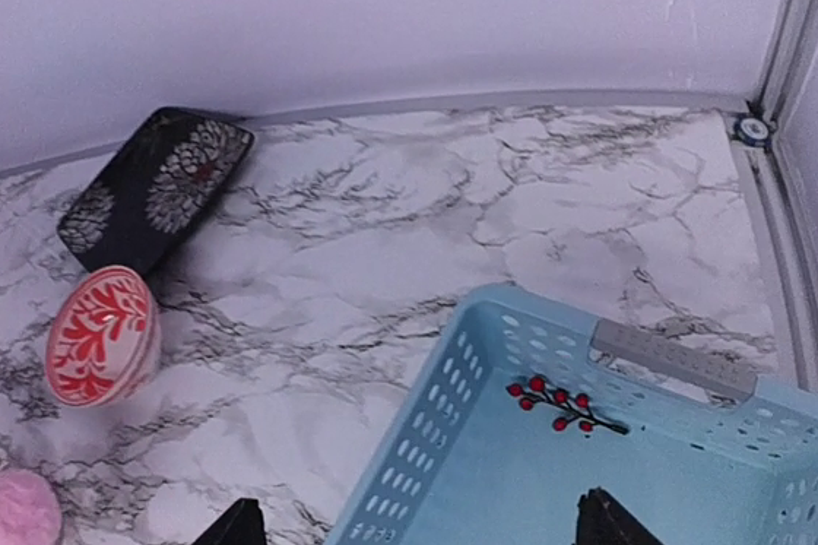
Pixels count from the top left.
### Should the camera pan right to bring the pink pompom to the centre of the shot?
no

### Should the camera swing left or right to bring the pink pompom toward the centre of the view?
left

